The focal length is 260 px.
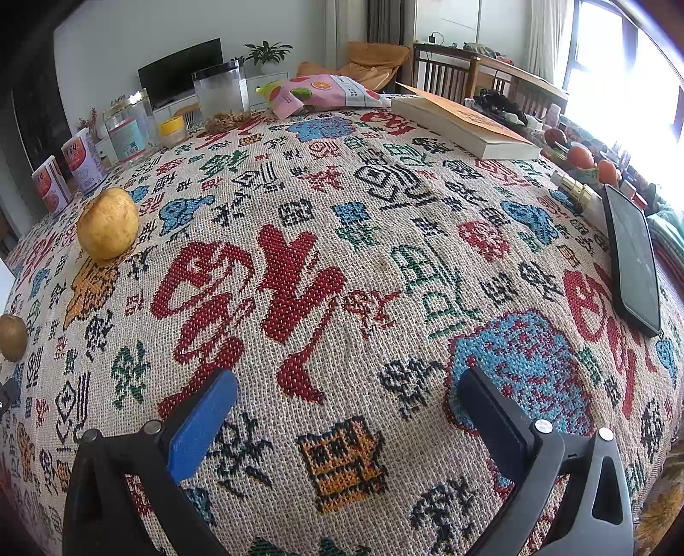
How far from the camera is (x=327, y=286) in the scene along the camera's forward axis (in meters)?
0.143

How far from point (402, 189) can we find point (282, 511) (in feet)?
0.719

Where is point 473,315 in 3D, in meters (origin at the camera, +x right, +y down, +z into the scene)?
(0.068, 0.012, 0.130)

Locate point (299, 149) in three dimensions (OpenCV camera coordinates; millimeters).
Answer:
(-49, -154, 248)

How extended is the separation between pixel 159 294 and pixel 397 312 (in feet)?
0.490

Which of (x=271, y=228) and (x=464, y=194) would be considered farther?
(x=464, y=194)

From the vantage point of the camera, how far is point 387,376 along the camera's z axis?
11.2cm

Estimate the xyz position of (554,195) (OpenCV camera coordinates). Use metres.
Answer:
(0.241, -0.114, 0.217)

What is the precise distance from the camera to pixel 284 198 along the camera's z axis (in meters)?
0.180

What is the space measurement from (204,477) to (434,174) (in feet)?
0.888

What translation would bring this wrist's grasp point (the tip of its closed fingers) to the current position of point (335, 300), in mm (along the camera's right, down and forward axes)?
(-7, -33, 8)

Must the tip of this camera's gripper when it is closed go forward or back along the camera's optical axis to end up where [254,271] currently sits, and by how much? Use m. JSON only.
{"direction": "forward", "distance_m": 0.021}

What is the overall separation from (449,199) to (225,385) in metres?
0.196

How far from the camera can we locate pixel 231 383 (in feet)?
0.335

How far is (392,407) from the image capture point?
0.340 ft

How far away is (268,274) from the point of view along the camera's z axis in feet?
0.489

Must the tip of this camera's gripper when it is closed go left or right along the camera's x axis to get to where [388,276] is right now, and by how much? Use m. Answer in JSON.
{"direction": "right", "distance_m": 0.022}

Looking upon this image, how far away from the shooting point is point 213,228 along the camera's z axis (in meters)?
0.167

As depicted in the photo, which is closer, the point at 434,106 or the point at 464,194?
the point at 464,194

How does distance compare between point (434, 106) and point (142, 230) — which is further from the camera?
point (434, 106)

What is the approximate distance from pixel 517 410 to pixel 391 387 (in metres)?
0.056

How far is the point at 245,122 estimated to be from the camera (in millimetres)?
340

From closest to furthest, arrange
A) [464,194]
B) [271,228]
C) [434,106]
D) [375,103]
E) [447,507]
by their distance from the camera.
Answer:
1. [447,507]
2. [271,228]
3. [464,194]
4. [434,106]
5. [375,103]

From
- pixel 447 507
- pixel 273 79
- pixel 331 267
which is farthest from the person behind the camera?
pixel 273 79

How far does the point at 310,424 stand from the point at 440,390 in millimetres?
59

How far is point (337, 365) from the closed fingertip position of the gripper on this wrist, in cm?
1.5

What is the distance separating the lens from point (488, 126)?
9.87 inches
